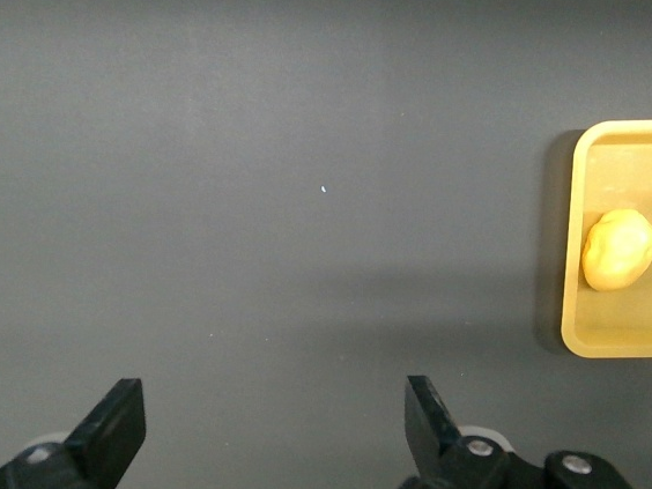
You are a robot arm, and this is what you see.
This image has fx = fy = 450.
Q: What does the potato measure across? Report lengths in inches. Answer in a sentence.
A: The potato is approximately 3.4 inches in width.
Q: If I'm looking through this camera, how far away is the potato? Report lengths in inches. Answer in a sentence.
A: Relative to the camera, the potato sits at a depth of 18.2 inches.
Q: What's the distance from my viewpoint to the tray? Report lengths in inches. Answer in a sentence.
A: Relative to the camera, the tray sits at a depth of 20.4 inches.
